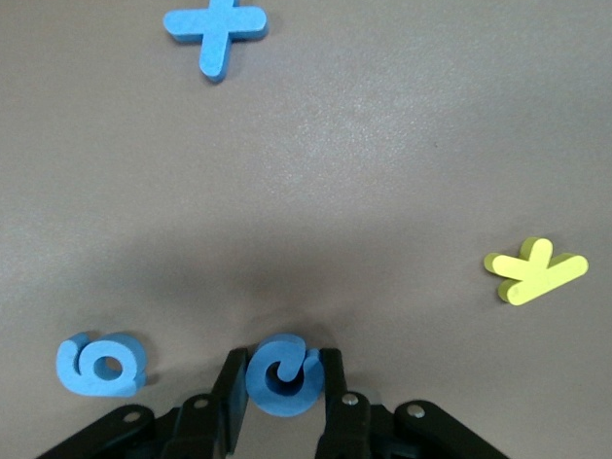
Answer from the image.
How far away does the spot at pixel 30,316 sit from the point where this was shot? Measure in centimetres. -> Around 15.3 cm.
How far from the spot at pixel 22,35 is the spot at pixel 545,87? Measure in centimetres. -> Around 20.2 cm.
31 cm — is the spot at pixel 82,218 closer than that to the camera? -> Yes.
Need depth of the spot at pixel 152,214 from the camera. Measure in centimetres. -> Around 15.0 cm.
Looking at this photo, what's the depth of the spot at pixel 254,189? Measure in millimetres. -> Around 148 mm.
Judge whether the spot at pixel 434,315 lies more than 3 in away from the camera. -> Yes.
